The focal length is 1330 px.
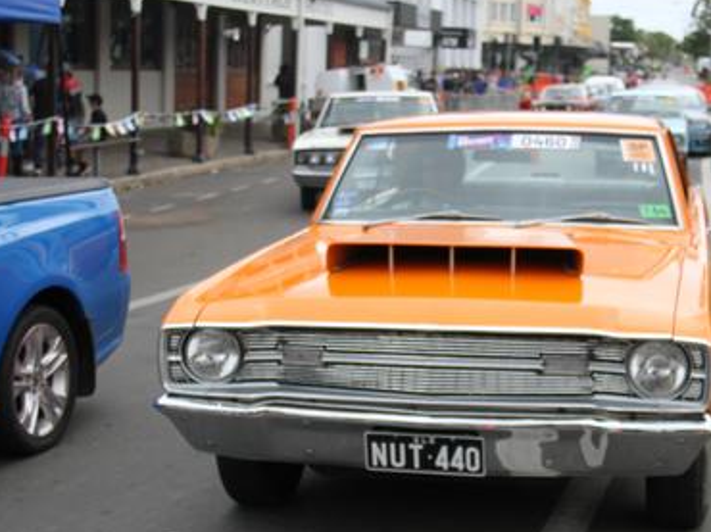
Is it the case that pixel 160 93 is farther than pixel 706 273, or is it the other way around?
pixel 160 93

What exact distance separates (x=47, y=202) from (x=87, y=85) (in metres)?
22.4

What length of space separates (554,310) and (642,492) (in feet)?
4.82

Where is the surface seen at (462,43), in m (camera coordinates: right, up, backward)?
(4.86, 10.15, -60.89)

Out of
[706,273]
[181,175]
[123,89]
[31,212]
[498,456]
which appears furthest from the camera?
[123,89]

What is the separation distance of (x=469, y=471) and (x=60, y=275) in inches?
110

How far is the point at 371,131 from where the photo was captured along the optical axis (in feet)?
22.0

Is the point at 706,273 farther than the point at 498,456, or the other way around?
the point at 706,273

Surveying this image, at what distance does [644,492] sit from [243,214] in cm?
1259

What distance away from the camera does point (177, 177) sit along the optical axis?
2339cm

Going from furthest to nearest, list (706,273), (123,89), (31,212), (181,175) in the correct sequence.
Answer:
1. (123,89)
2. (181,175)
3. (31,212)
4. (706,273)

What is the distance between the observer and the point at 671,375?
4607 mm

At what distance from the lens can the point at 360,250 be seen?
18.1 feet

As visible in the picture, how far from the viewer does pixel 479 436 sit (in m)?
4.58

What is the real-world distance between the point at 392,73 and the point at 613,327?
29.2 metres

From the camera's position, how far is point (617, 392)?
462 cm

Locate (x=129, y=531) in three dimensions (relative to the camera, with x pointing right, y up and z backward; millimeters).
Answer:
(-920, -1080, -5363)

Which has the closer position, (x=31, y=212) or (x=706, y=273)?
(x=706, y=273)

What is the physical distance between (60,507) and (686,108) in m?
24.9

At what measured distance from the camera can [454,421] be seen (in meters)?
4.58

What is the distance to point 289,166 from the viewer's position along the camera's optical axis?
27.6 m

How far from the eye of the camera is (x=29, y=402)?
6458 mm

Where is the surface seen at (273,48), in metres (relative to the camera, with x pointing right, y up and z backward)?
(-2.76, 7.34, -45.20)
